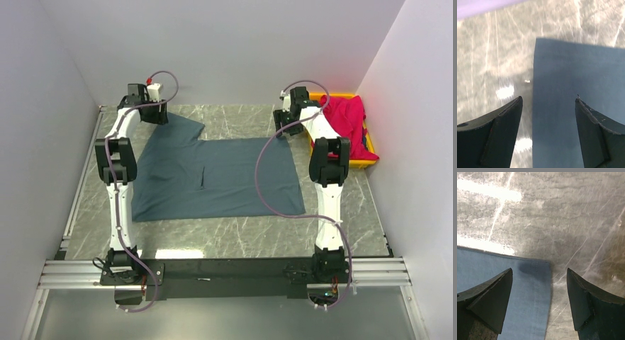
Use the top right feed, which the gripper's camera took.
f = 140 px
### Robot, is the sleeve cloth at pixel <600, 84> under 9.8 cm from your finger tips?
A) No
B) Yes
B

